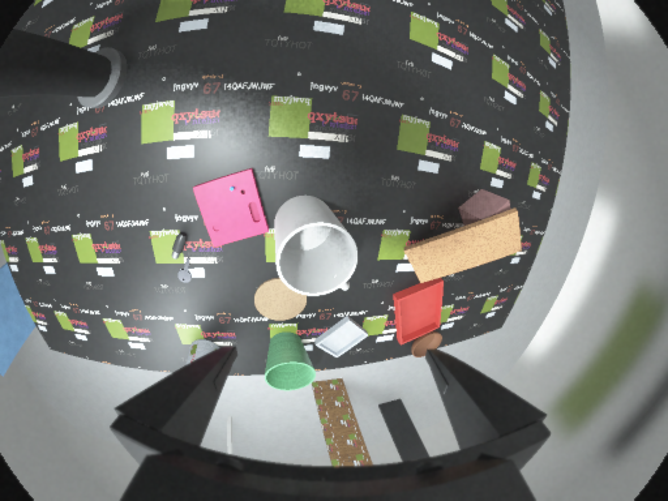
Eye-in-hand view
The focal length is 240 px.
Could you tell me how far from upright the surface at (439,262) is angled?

61°

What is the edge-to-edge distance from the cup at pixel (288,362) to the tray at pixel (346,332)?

2.3 cm

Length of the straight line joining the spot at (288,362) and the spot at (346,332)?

14.6 cm

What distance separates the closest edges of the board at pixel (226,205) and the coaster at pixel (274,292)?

8.3 cm

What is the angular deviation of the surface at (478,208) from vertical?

0°

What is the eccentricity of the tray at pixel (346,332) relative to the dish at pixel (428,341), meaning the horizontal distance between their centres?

23.0 cm

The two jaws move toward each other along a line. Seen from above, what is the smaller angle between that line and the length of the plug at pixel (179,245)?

55°

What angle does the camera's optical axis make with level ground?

60°

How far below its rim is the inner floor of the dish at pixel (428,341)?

1.8 cm

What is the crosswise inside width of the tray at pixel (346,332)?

5.9 cm

